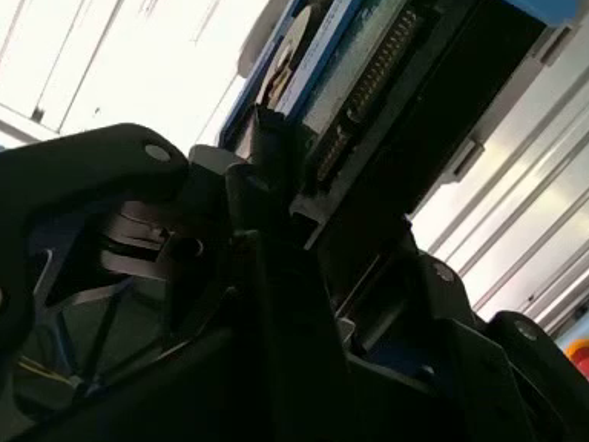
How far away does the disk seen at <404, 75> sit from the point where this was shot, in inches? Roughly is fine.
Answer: 4 inches.
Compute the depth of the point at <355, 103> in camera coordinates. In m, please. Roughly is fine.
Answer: 0.12 meters.
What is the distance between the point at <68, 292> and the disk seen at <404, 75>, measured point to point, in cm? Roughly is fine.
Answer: 7 centimeters.
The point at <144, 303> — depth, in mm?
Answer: 1599 millimeters.
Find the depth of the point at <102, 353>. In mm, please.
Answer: 1559 millimeters.
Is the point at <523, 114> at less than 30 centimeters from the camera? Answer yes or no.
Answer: No.
